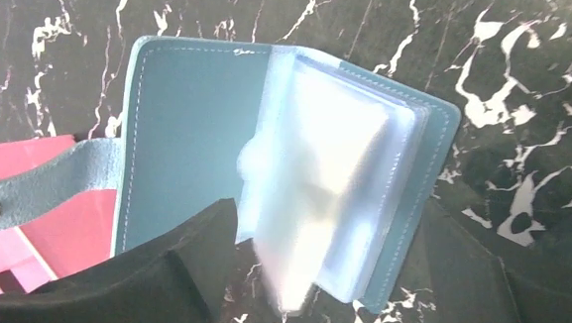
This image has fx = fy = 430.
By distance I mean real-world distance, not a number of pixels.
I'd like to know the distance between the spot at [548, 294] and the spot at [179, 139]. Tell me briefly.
Estimated: 5.5 inches.

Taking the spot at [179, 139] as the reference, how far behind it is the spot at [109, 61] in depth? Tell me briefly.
5.1 inches behind.

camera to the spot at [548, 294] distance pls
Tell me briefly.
2.3 inches.

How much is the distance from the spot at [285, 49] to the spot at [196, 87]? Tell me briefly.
Somewhere around 1.8 inches.

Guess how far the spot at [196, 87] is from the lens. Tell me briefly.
The spot at [196, 87] sits about 6.5 inches away.

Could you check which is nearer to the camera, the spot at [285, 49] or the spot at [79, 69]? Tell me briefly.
The closer one is the spot at [285, 49].

